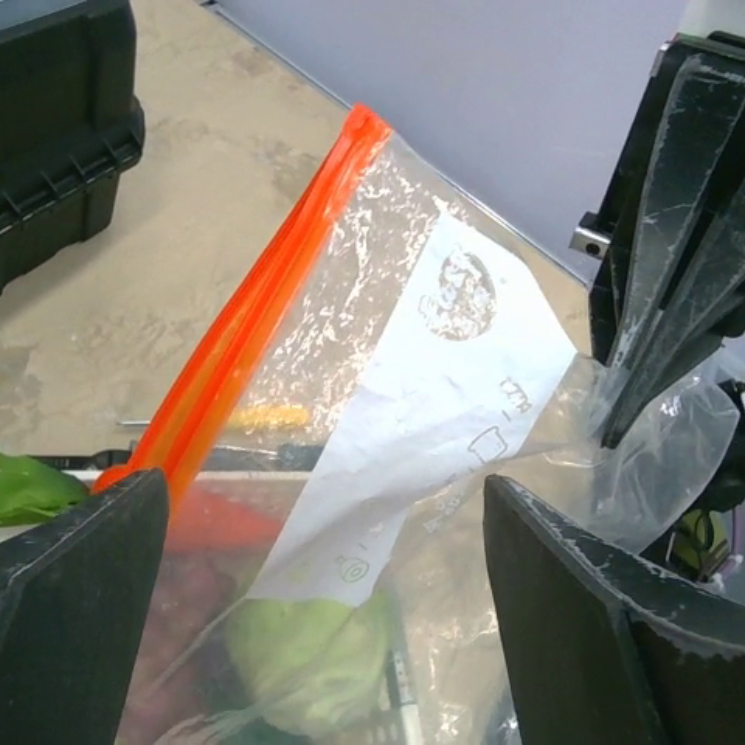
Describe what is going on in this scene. A clear plastic bag with a bright orange top edge and a white printed panel is held up in front of the camera, with dark gripper fingers around it. Behind it are vegetables in a white container, including something round and pale green. A black case sits on a worn tan surface at the upper left.
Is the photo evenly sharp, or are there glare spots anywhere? Mostly clear, with some glare on the plastic.
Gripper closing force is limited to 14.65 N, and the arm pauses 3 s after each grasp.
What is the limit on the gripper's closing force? 14.65 N
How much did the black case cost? The photo can't show that.
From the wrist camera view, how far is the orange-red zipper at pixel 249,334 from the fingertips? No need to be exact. 55mm away.
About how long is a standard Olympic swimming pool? An Olympic swimming pool is 50 metres long.
